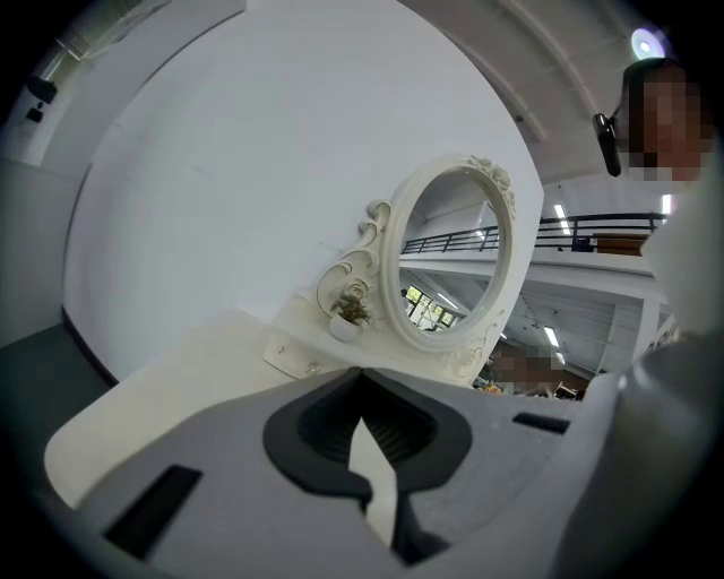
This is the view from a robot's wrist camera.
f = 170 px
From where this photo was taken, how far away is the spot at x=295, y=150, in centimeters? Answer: Roughly 34.5 cm.
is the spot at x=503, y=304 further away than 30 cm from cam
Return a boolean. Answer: True
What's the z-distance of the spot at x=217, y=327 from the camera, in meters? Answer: Roughly 0.268 m.
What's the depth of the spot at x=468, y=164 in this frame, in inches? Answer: Roughly 16.9 in.
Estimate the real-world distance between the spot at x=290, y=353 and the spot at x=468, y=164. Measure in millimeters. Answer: Roughly 713 mm.
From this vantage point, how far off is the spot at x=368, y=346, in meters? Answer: Roughly 0.439 m.
